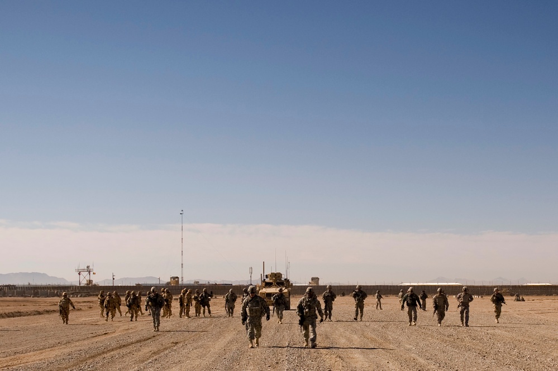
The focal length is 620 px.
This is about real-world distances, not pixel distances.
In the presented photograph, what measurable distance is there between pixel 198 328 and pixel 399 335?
9.93 metres

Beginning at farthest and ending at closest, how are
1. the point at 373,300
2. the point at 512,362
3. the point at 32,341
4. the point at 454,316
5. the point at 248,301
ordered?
the point at 373,300 > the point at 454,316 > the point at 32,341 > the point at 248,301 > the point at 512,362

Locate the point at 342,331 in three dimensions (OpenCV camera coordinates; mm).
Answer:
(2675, 6179, 26094)

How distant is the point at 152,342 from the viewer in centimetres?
2236

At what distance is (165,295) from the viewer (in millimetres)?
37969

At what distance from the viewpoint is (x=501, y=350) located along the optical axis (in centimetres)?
1883

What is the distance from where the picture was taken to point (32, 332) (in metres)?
29.5

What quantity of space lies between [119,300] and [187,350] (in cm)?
2044

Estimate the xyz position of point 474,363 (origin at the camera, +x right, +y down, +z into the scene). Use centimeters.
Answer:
(504, 459, 1588)

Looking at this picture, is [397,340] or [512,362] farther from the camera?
[397,340]

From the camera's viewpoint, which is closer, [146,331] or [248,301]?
[248,301]

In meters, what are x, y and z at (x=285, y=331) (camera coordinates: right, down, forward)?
(0.28, 6.12, 25.75)

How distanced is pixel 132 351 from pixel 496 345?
11912mm

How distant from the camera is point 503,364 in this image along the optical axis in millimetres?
15797

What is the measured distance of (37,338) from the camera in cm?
2603

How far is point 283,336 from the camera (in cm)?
2344

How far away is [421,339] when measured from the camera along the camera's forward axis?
873 inches

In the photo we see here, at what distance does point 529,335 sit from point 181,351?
14.0 m

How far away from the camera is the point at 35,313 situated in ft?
163

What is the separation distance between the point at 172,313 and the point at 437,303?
23473mm

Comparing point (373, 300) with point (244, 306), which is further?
point (373, 300)

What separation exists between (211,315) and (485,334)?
21442 millimetres

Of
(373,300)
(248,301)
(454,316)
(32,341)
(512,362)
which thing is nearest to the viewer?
(512,362)
